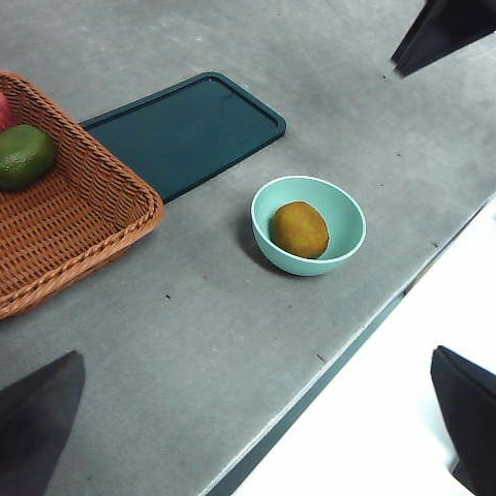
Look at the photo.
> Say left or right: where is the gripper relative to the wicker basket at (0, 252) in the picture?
Right
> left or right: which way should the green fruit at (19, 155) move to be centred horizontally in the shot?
Right
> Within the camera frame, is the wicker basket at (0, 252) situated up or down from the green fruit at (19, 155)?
Down
